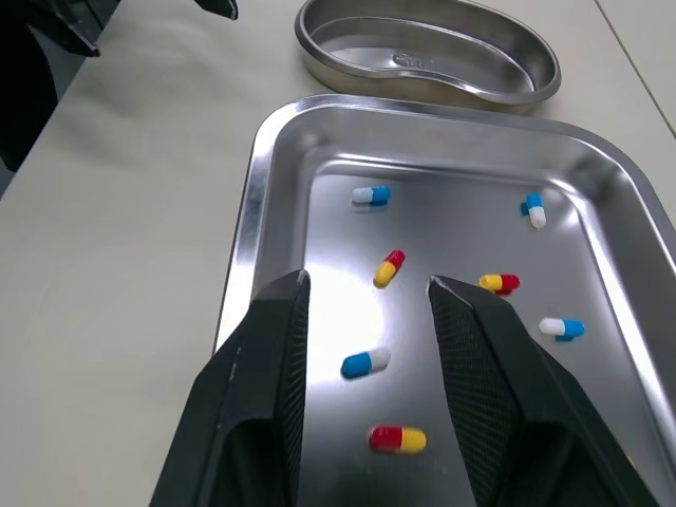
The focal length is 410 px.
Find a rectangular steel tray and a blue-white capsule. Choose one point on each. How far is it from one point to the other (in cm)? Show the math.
Rectangular steel tray: at (458, 168), depth ≈ 23.7 cm
Blue-white capsule: at (370, 194), depth ≈ 22.5 cm
Offset across the image ≈ 5.5 cm
Depth offset = 23.7 - 22.5 = 1.2 cm
Distance = √(offset across the image² + depth offset²) = √(5.5² + 1.2²) = 5.6 cm
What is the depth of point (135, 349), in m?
0.167
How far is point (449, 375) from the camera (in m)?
0.089
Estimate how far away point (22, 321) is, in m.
0.167
